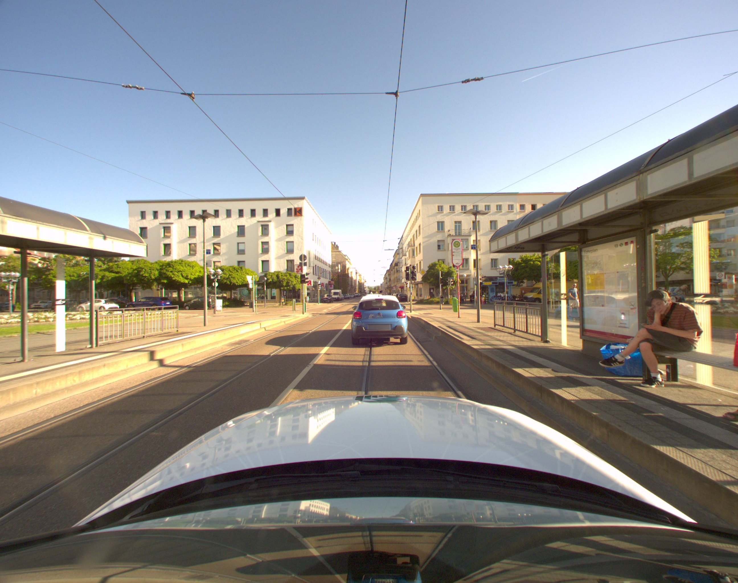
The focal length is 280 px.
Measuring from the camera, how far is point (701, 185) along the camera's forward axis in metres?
3.51

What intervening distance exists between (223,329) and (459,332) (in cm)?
811

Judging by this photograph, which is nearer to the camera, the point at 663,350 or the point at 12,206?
the point at 663,350

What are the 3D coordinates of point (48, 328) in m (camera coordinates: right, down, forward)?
(-15.58, 1.84, 13.22)

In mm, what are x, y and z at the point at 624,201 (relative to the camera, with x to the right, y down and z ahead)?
(2873, -1005, 3165)

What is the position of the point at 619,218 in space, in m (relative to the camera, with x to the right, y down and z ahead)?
(4.20, -1.21, 4.73)

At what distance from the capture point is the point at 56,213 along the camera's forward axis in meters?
5.18

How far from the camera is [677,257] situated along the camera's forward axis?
5300 cm

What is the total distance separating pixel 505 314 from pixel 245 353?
7.79m

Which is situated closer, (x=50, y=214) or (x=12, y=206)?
(x=12, y=206)

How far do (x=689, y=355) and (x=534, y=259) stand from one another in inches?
1513

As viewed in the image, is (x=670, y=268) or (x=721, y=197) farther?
(x=670, y=268)

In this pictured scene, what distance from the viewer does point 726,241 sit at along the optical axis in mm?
52686

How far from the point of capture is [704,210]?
347cm

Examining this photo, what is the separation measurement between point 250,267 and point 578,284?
48568 mm

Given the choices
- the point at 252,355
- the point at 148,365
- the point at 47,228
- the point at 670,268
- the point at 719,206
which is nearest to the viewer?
the point at 719,206

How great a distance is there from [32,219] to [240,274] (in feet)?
113

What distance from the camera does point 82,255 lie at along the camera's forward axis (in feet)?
21.7

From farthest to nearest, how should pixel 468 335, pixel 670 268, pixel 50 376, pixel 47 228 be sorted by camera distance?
pixel 670 268
pixel 468 335
pixel 47 228
pixel 50 376

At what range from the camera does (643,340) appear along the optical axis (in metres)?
3.55

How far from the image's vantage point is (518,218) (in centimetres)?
591

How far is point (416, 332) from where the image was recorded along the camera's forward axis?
1056 cm

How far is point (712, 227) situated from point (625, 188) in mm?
83358
